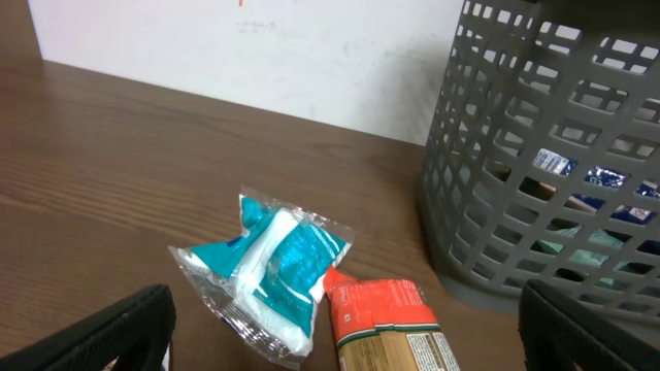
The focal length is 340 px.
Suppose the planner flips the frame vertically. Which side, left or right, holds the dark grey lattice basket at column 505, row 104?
right

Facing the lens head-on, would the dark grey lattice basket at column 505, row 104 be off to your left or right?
left

